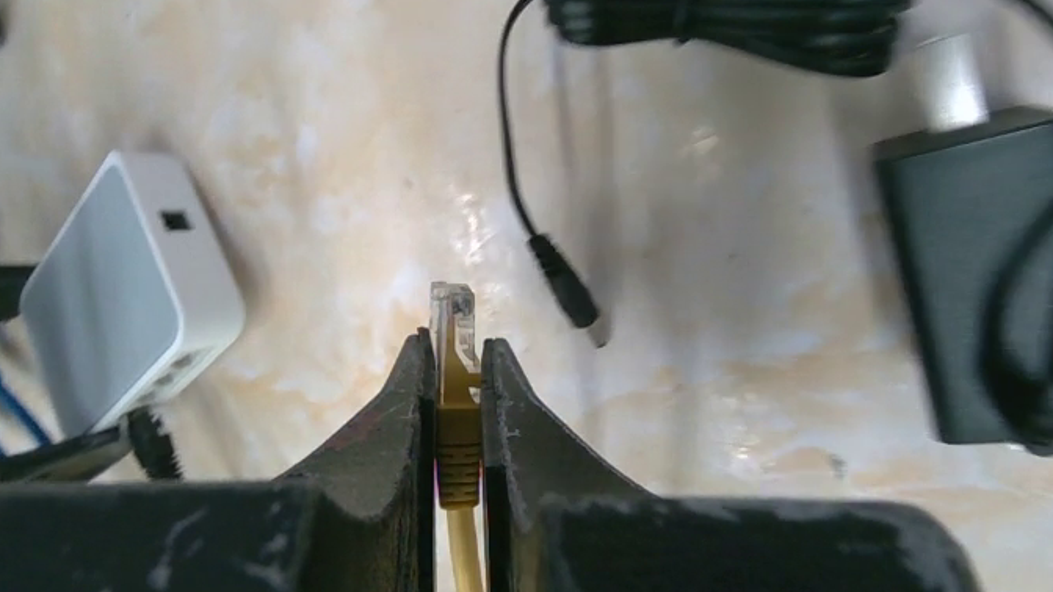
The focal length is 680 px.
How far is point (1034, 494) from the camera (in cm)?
13.5
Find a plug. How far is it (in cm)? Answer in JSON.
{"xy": [975, 176], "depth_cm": 9.9}
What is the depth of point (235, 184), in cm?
22.4
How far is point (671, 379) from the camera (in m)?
0.167
